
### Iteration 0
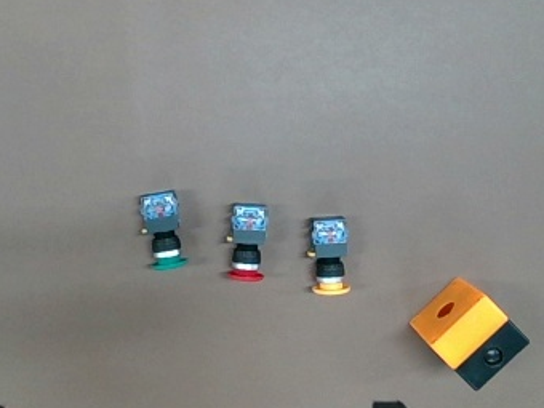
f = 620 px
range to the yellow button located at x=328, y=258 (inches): 25.2
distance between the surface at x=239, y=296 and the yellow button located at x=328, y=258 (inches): 4.1

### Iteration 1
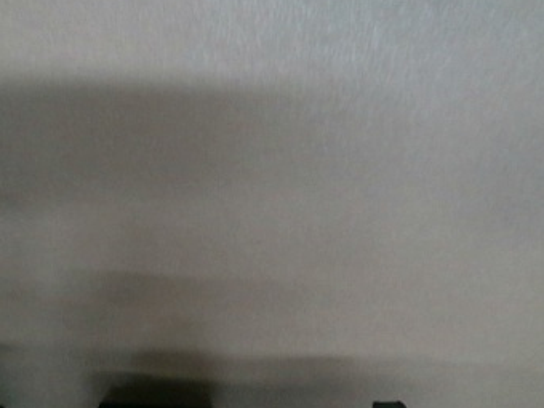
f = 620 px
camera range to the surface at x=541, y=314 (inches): 7.2
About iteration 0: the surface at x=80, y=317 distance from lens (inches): 25.7

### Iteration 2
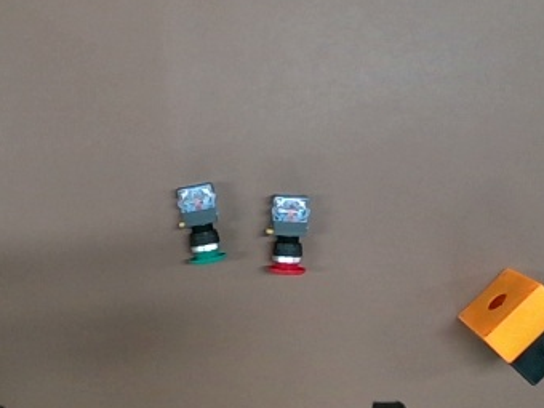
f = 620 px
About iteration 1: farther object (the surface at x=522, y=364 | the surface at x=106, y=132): surface at x=522, y=364
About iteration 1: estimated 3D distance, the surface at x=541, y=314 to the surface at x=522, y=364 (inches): 0.6
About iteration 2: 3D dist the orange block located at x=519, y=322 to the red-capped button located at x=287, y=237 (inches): 8.8
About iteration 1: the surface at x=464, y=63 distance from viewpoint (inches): 6.5
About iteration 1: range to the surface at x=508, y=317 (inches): 7.2
